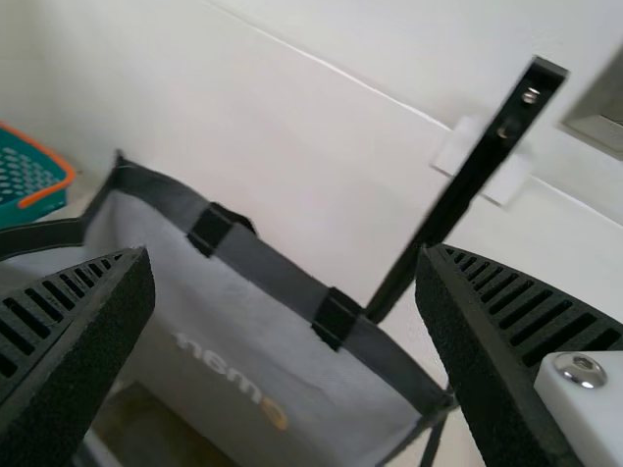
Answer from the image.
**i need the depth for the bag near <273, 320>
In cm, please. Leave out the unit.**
28.9

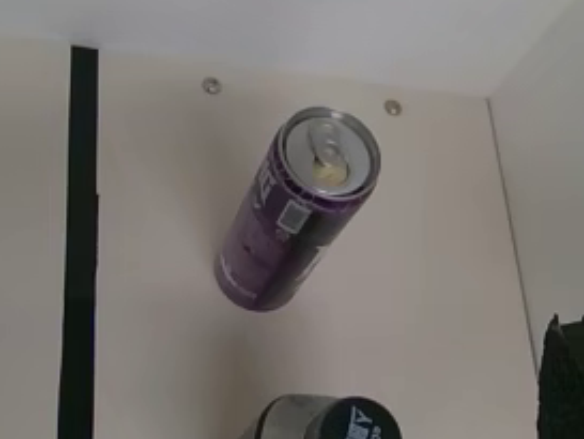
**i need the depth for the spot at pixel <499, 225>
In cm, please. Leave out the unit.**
63.3

